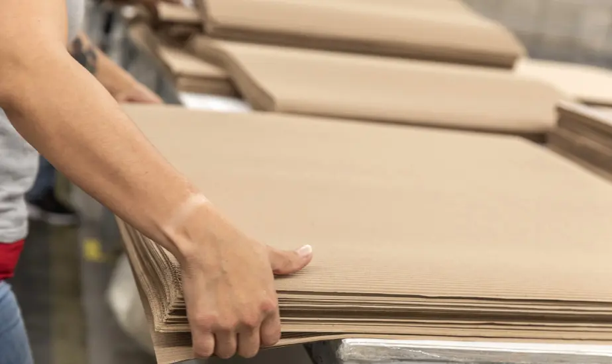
nearer the camera, the dark shoe or the spot at pixel column 399, row 257 = spot at pixel column 399, row 257
the spot at pixel column 82, row 151 depth (from camera) (feet) = 4.5
est. distance the spot at pixel column 399, row 257 to the dark shoe at column 51, row 211 (feet) = 6.4
nearer of the spot at pixel column 31, row 92 and the spot at pixel column 521, row 251 = spot at pixel column 31, row 92
3D dist the spot at pixel column 82, row 151 to the spot at pixel column 31, row 92 (feet) = 0.3
